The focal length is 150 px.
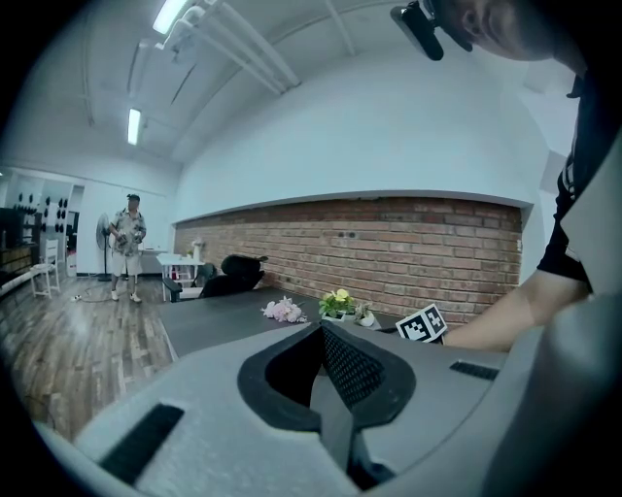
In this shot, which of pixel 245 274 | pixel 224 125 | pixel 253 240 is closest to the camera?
pixel 245 274

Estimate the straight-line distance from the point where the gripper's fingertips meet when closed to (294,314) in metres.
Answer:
0.55

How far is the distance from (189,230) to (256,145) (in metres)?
2.17

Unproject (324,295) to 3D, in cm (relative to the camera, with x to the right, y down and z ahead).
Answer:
(6.7, 31.2, 92.3)

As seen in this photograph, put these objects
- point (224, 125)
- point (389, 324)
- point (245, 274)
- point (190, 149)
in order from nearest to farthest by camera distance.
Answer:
1. point (389, 324)
2. point (245, 274)
3. point (224, 125)
4. point (190, 149)

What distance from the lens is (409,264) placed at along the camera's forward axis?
70.7cm

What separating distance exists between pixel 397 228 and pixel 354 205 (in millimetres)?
290

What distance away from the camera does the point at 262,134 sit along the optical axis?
1165mm

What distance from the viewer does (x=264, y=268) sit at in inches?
47.04

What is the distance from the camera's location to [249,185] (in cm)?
116.5

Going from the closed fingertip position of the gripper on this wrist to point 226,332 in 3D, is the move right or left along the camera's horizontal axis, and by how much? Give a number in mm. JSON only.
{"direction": "left", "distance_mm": 322}

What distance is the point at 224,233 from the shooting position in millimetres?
1546

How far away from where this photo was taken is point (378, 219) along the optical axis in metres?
0.80

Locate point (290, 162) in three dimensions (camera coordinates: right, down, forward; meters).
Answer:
(-0.170, -0.614, 0.963)

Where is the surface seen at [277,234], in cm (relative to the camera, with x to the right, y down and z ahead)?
(-28.9, -10.5, 114.6)

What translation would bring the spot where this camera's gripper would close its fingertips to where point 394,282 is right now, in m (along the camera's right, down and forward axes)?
(0.433, 0.142, 0.627)

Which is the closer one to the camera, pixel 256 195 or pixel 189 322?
pixel 189 322

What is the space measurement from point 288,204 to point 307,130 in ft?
1.92

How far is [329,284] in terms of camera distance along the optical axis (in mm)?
912

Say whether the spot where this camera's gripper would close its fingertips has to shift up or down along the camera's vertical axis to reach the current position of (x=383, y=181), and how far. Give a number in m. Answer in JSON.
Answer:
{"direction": "up", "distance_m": 0.393}

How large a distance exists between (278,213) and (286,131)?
2.291 ft

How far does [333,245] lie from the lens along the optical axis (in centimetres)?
91.8

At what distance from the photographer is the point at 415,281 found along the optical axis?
2.247 feet

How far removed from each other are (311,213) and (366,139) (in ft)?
1.93

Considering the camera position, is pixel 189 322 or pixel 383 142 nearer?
pixel 189 322

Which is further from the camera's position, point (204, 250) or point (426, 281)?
point (204, 250)

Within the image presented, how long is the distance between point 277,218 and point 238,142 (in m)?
1.17
